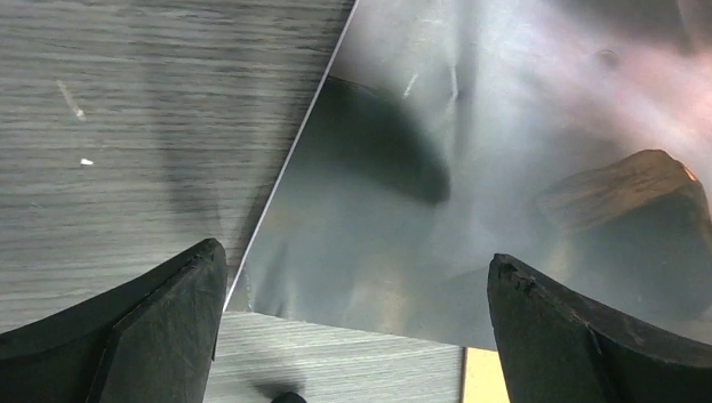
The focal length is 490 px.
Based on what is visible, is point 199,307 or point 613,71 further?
point 613,71

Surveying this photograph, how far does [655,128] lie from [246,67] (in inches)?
5.42

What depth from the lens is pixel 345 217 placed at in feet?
0.535

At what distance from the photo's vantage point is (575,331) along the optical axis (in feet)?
0.286

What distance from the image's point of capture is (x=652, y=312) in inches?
9.00

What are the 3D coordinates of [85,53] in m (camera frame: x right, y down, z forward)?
(-0.065, -0.036, 0.120)

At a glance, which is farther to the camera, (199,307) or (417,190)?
(417,190)

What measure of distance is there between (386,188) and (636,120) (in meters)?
0.088

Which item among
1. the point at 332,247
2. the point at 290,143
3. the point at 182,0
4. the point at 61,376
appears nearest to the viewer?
the point at 61,376

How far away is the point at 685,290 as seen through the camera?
8.77 inches

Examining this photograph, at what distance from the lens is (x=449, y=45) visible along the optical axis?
137 mm

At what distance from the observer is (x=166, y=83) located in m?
0.128

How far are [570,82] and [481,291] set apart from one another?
8.9cm

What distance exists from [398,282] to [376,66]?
0.084 metres

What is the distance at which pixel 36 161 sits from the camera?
13.3 centimetres

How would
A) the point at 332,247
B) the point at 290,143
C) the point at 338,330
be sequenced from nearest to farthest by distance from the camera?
the point at 290,143, the point at 332,247, the point at 338,330

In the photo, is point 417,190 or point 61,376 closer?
point 61,376

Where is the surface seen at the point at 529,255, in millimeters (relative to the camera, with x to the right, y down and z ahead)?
(68, 21, 191)

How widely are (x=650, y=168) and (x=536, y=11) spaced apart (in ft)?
0.267

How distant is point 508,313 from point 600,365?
0.051 meters

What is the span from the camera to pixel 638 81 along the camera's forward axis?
155mm

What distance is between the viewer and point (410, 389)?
0.742ft

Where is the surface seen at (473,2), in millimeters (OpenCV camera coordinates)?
(32, -53, 131)
